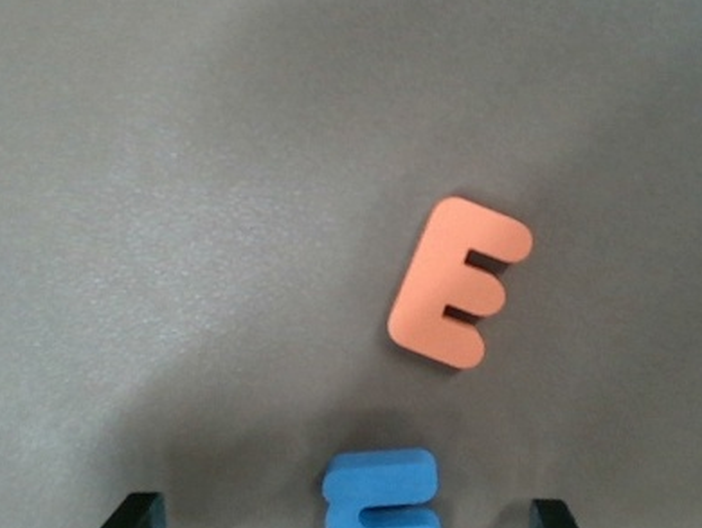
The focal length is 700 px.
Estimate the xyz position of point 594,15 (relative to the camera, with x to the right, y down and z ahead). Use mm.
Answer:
(48, -49, 134)

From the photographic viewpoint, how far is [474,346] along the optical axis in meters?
0.139

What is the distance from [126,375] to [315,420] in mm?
42

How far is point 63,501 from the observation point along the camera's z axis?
6.21 inches

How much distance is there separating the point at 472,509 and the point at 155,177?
9.8 centimetres

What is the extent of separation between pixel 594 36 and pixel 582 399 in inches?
2.94

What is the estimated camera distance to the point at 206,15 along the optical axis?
0.139 metres

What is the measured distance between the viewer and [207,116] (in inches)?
5.61

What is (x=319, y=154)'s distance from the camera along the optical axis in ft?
0.466

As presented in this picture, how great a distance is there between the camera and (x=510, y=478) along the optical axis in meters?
0.150

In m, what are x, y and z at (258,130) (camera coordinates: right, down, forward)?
(-0.018, -0.027, 0.142)

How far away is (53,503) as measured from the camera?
0.518 feet

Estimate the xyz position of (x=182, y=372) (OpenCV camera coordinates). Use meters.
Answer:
(-0.036, 0.023, 0.151)

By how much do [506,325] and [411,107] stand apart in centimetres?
4.9

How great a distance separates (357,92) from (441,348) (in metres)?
0.054

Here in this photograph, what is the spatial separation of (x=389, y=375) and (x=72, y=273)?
0.070m

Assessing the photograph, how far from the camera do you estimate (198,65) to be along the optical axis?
0.463 ft

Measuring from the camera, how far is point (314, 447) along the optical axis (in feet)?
0.499
